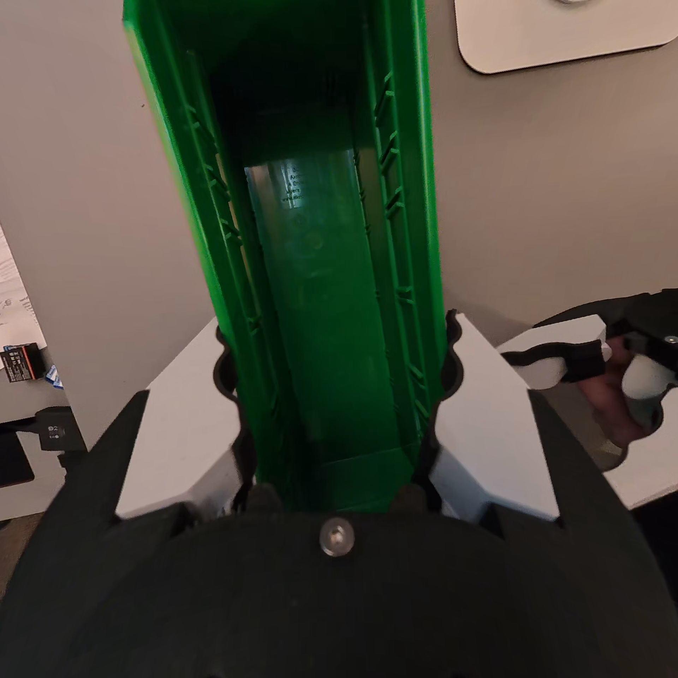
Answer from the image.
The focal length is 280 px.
The distance between the lens and pixel 487,480 is 6.1 cm.
Straight-line distance, pixel 16,544 to pixel 188,406: 202.5 cm.
Straight-line distance, pixel 521,221 to pixel 664,557: 35.5 cm.
Looking at pixel 13,203 and pixel 16,544, the one further back is pixel 16,544.
In this photo, of pixel 278,226 and pixel 664,557, the one closer to the camera is pixel 278,226.
